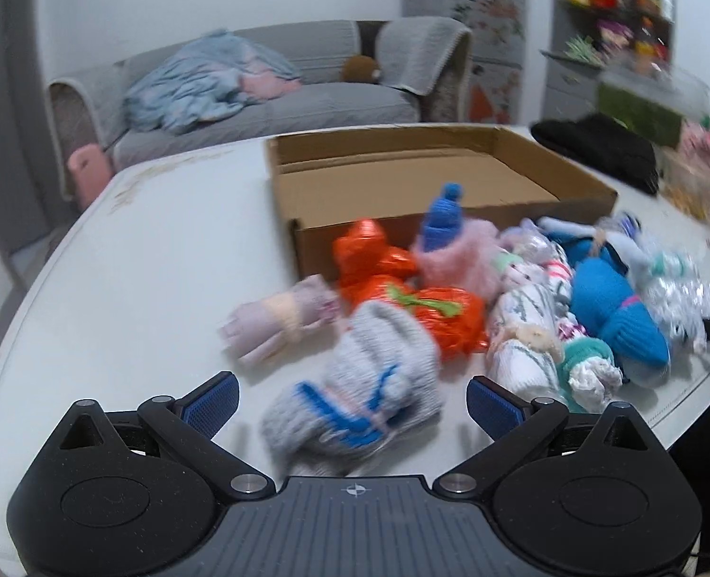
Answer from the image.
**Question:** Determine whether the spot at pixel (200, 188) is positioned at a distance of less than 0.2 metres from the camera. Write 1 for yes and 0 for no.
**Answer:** 0

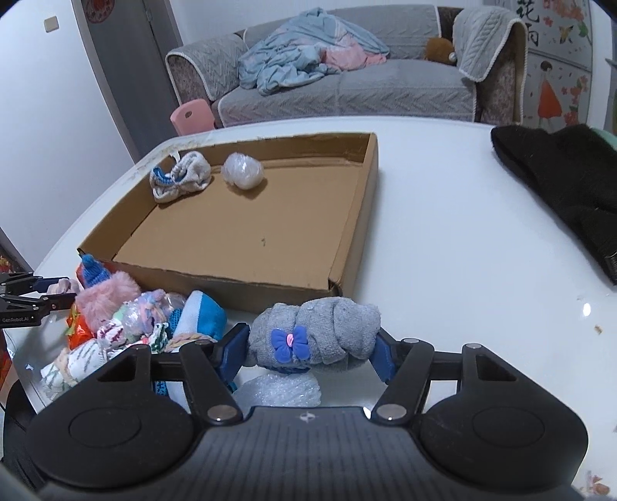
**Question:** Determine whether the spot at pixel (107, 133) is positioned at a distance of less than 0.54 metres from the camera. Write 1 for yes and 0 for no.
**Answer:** 0

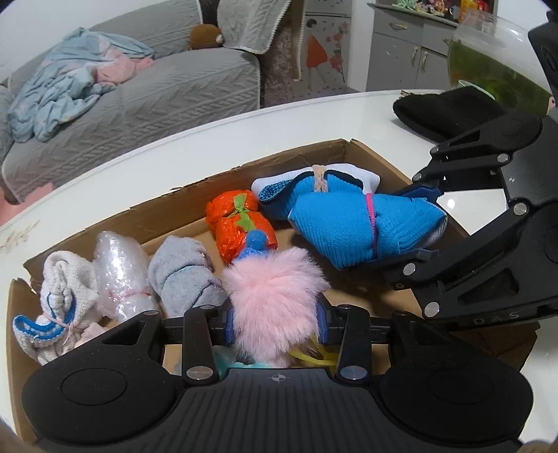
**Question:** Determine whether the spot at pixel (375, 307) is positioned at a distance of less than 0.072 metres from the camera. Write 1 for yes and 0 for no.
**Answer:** 0

